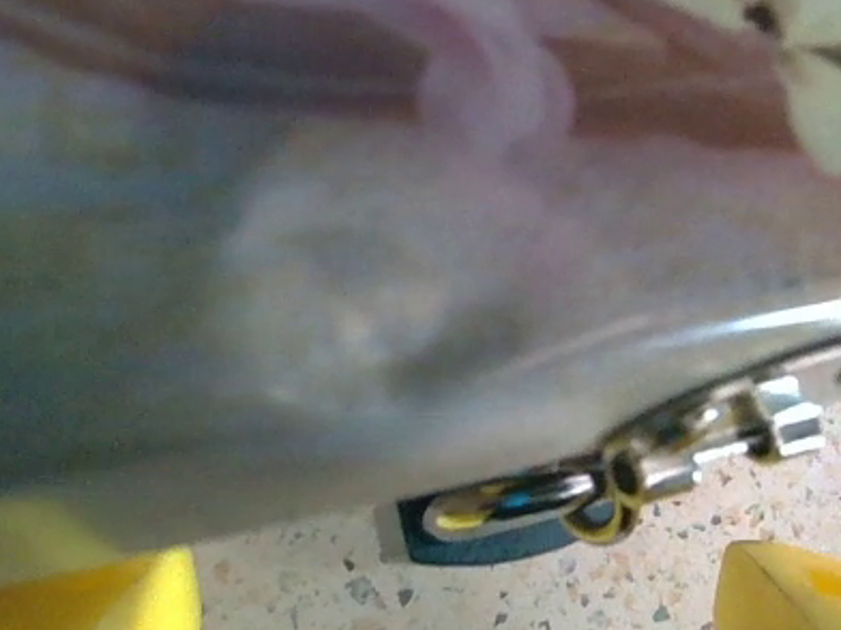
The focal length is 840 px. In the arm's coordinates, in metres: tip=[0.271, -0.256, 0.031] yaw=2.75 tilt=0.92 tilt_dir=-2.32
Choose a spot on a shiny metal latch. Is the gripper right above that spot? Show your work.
Shiny metal latch: pixel (769, 412)
Spot straight below the gripper: (391, 586)
Error right in the picture ~ -0.006 m, after correcting for the viewing angle (in raw pixels, the point is right of the landing spot)
Error up in the picture ~ 0.008 m
Picture right, in the arm's axes = (cos(yaw), sin(yaw)) = (cos(2.75), sin(2.75)) = (-0.924, 0.382)
Picture up, in the arm's axes = (-sin(yaw), cos(yaw)) = (-0.382, -0.924)
Move = error right * picture right + error up * picture up = -0.006 * (-0.924, 0.382) + 0.008 * (-0.382, -0.924) = (0.002, -0.010) m
Target = tip + move = (0.271, -0.256) + (0.002, -0.010) = (0.273, -0.266) m
Length of the move = sqrt(0.002**2 + (-0.010)**2) = 0.010 m
Lined up (within 0.02 m)? 0.010 < 0.02, so yes
